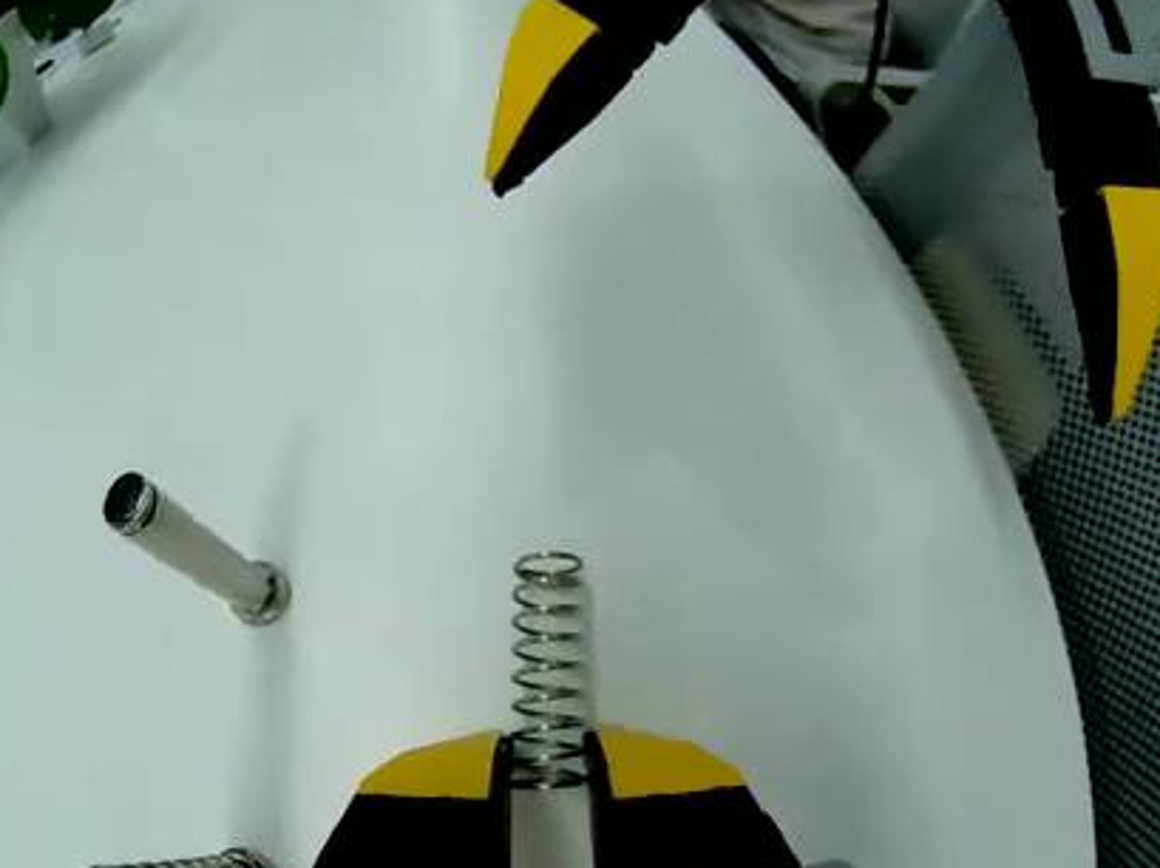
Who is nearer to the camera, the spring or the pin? the pin
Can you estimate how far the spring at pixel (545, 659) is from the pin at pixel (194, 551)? 0.08 meters
